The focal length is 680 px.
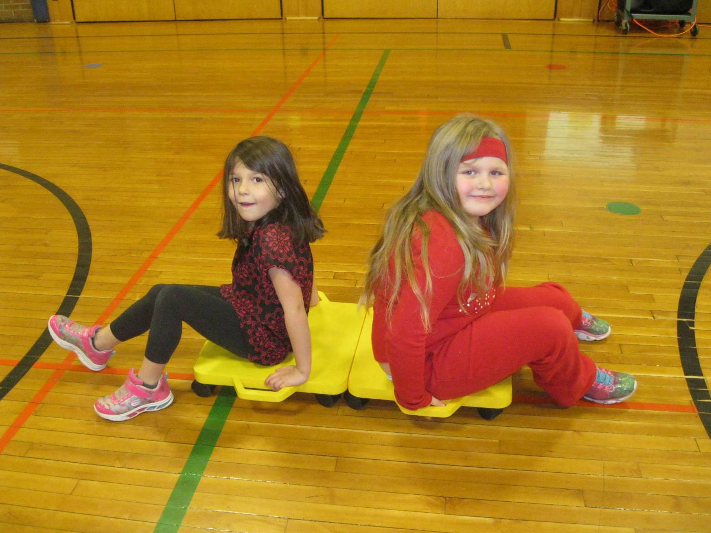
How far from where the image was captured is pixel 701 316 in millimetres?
2340

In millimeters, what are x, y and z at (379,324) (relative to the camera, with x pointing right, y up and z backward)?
(64, -153, -1777)

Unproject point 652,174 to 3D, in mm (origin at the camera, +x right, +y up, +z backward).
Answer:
(1563, 482, -3570)

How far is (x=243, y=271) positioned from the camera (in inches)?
73.1

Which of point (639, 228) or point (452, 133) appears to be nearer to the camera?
point (452, 133)

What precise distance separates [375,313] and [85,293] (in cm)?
134

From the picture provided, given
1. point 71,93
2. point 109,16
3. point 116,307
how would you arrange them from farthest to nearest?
point 109,16
point 71,93
point 116,307

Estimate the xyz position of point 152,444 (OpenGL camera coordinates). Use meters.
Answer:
(-0.55, -0.49, -1.85)

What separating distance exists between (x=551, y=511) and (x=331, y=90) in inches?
164

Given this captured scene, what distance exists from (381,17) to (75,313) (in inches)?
263

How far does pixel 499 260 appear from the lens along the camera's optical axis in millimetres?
1788

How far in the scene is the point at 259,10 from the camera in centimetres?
827

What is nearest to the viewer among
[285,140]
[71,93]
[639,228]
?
[639,228]

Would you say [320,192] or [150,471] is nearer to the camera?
[150,471]

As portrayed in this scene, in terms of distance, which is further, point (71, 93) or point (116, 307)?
point (71, 93)

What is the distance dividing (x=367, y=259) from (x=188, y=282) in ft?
3.57

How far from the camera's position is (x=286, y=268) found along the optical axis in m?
1.74

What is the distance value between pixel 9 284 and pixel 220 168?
1432mm

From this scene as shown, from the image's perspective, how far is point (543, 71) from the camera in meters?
5.67

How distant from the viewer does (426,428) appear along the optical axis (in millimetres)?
1883

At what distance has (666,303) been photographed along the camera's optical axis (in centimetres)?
242

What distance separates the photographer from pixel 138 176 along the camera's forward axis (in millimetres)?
3736

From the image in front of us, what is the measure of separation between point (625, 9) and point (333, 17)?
330 centimetres
